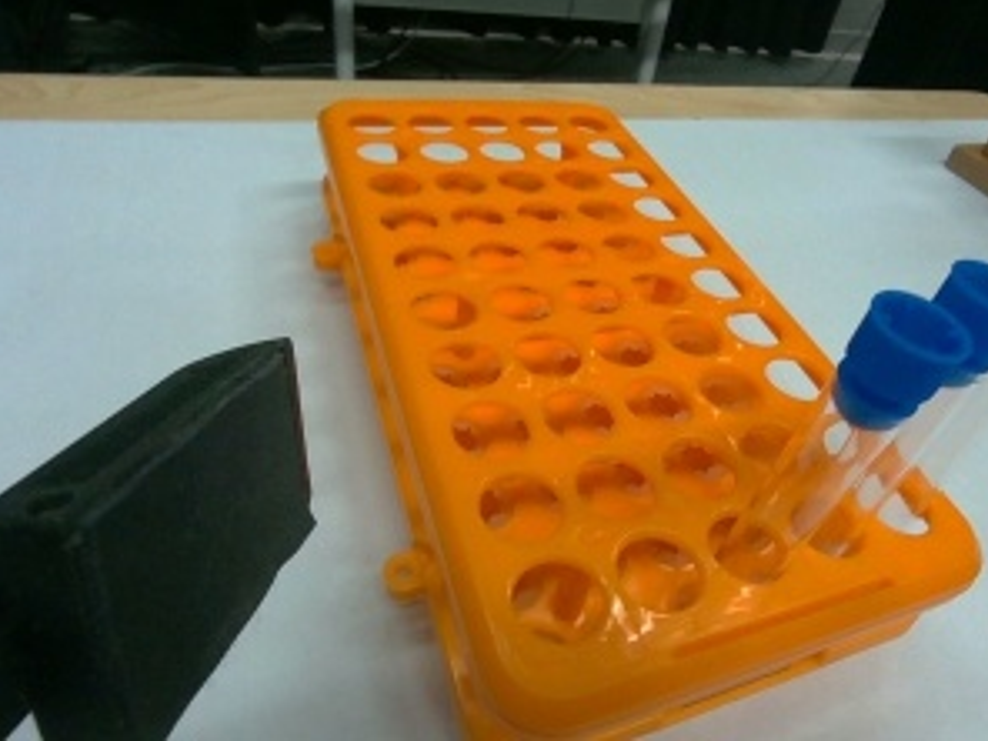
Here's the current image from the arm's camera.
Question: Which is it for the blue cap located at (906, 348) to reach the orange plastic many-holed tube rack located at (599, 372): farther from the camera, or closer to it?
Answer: Farther

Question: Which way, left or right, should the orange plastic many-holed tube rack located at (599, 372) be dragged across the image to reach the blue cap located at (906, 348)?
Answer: Right

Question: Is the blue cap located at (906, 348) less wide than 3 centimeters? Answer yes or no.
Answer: Yes

